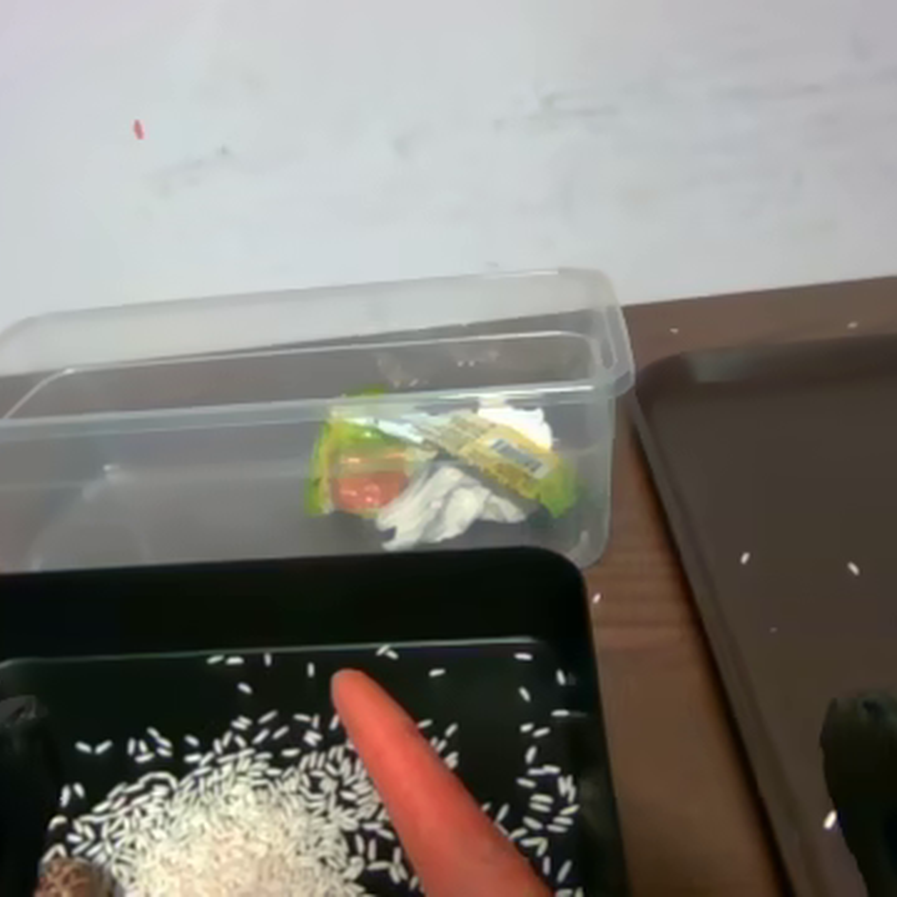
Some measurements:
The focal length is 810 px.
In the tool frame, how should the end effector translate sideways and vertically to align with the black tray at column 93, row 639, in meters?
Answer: You'd move 0.151 m left and 0.154 m down.
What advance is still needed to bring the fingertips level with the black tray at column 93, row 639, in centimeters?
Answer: 20.4 cm forward.
